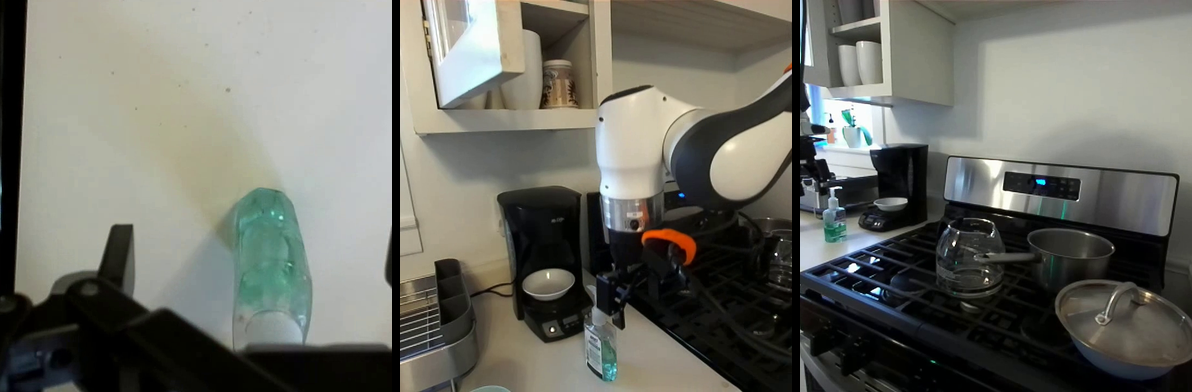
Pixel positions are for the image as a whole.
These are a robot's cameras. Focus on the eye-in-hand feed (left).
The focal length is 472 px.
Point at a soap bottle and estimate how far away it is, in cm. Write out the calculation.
Position in the image: (272, 258)
Edge pixels: (233, 269), (309, 267)
Apparent size = sqrt((309 - 233)^2 + (269 - 267)^2) = 76 px
Real size: about 4.3 cm
Depth = focal length * real size / apparent size = 472 * 4.3 / 76 = 26.7 cm
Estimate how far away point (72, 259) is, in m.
0.38
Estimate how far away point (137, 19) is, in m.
0.30
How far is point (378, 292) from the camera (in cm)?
35.9
